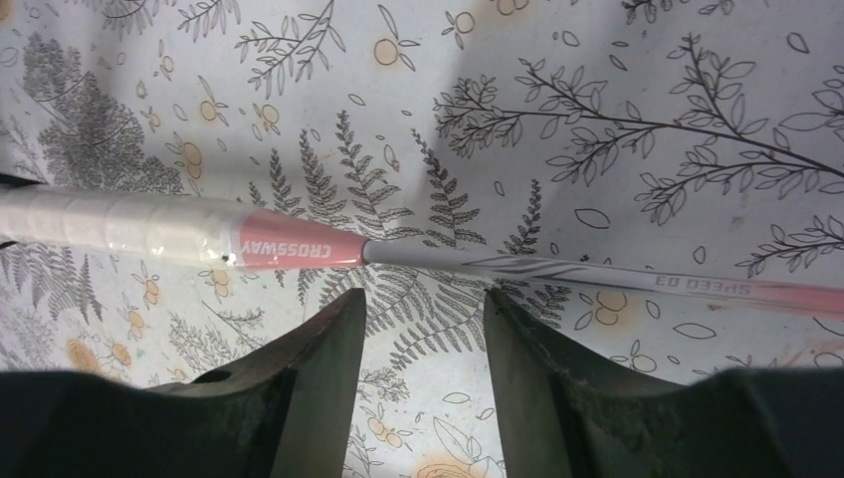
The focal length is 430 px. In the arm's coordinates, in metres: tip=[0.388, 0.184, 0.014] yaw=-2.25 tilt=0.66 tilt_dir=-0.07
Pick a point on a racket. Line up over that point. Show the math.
Racket: pixel (298, 248)
Where the gripper would land: (437, 283)
Offset right in the picture: about -0.035 m
Offset up in the picture: about 0.019 m
Picture right, in the arm's axes = (cos(yaw), sin(yaw)) = (cos(-2.25), sin(-2.25)) = (-0.628, -0.778)
Picture up, in the arm's axes = (-sin(yaw), cos(yaw)) = (0.778, -0.628)
Move = offset right * picture right + offset up * picture up = -0.035 * (-0.628, -0.778) + 0.019 * (0.778, -0.628) = (0.037, 0.015) m
Target = tip + move = (0.388, 0.184) + (0.037, 0.015) = (0.425, 0.199) m
Length of the move = sqrt(0.037^2 + 0.015^2) = 0.040 m
Lined up before moving (within 0.02 m)? 0.040 >= 0.02, so no
